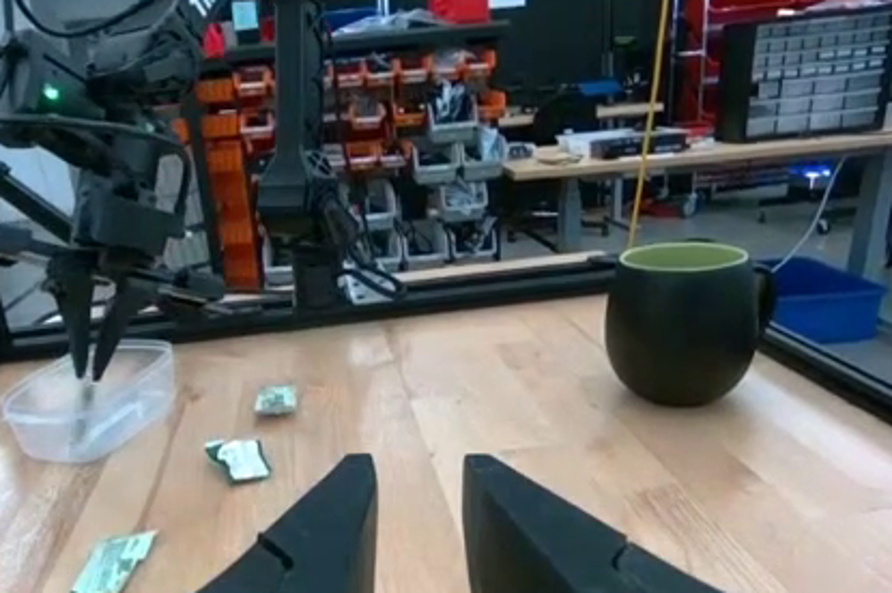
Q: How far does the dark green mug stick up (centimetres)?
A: 10.4 cm
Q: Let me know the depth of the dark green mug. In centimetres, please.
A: 46.8 cm
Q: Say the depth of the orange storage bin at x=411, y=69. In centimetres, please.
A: 227.4 cm
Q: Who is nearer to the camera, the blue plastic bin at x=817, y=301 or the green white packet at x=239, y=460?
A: the green white packet
